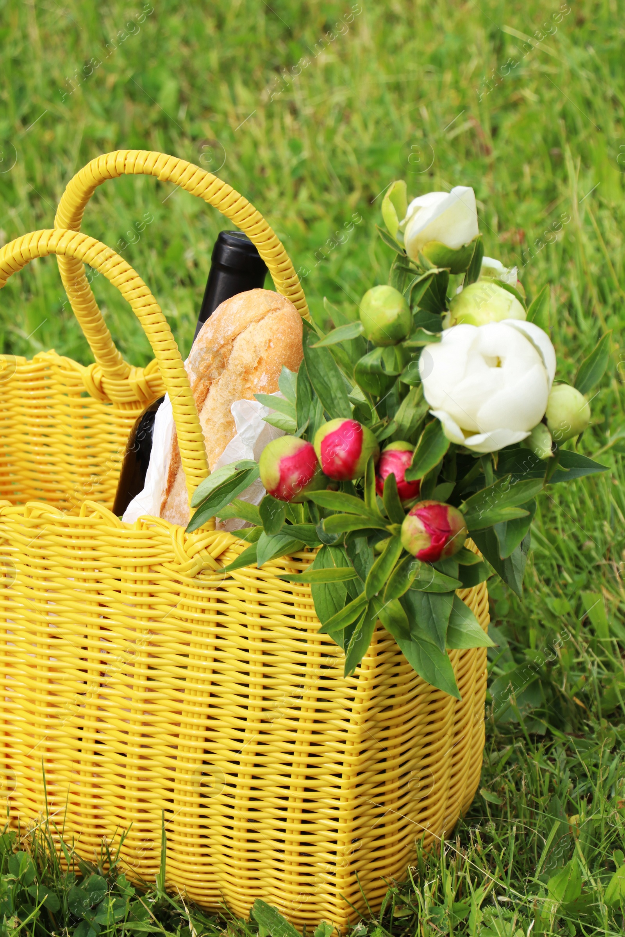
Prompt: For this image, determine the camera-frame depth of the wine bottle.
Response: Roughly 590 millimeters

